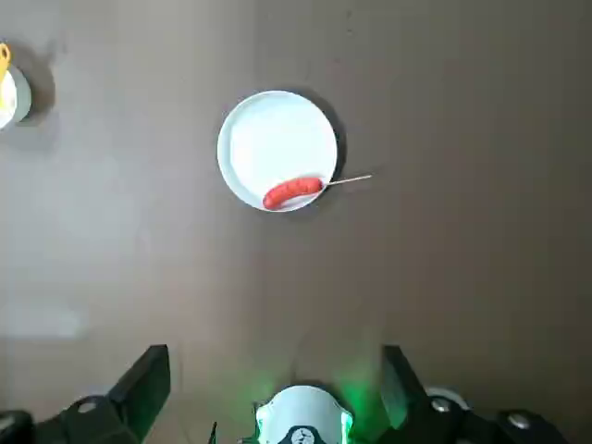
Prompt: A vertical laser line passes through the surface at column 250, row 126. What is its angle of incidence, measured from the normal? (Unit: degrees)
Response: 2 deg

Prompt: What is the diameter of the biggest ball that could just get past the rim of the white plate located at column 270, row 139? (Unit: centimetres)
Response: 17.4 cm

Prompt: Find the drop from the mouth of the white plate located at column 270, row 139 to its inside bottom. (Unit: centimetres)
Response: 1.2 cm

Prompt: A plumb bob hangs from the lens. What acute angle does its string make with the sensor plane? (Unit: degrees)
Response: 74 deg

